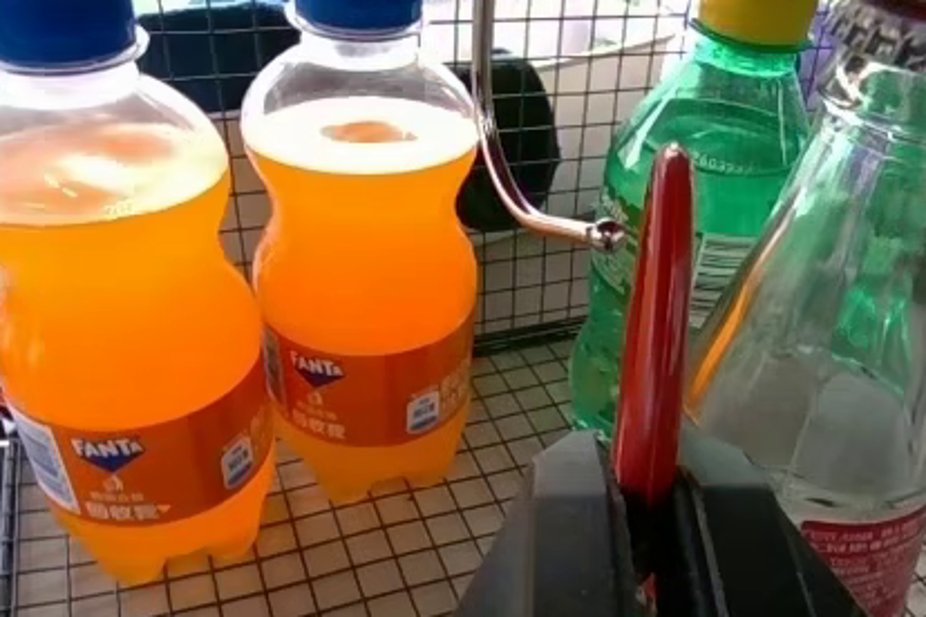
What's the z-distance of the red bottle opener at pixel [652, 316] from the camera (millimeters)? It's about 79 millimeters away.
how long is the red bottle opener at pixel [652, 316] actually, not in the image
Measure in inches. Maybe 1.3 inches.
